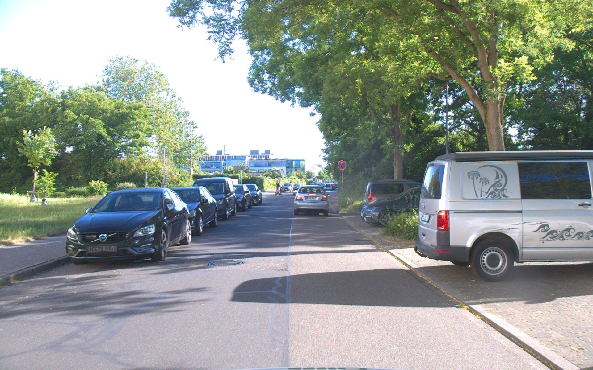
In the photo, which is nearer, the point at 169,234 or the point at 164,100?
the point at 169,234

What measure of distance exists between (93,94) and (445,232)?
169 feet

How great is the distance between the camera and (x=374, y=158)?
4109 centimetres

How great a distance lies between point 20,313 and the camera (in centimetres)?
614

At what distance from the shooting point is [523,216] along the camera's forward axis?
26.2 ft

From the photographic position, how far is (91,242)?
924 centimetres

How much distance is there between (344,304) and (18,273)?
5.83 m

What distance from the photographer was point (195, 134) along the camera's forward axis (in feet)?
238

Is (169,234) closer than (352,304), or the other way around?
(352,304)

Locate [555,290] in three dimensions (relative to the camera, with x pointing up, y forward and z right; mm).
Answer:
(-1504, 7262, 3704)

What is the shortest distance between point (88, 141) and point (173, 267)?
4272 centimetres

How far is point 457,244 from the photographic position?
26.5 ft

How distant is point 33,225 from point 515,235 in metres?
13.1

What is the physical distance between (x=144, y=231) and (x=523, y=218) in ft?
22.5

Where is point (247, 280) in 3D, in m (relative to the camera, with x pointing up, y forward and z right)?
(-1.51, 8.00, -0.86)

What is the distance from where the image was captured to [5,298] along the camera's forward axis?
705cm

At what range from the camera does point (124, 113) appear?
50.1 metres

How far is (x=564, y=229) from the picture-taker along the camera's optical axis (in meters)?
7.97

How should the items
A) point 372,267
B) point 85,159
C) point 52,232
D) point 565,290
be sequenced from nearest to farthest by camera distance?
point 565,290 < point 372,267 < point 52,232 < point 85,159

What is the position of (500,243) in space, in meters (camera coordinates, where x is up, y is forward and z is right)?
(-0.95, 8.02, 3.19)

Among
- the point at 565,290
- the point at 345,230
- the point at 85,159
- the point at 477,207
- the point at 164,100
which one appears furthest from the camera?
the point at 164,100

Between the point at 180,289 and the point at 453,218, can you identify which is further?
the point at 453,218

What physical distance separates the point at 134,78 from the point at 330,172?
2464 cm
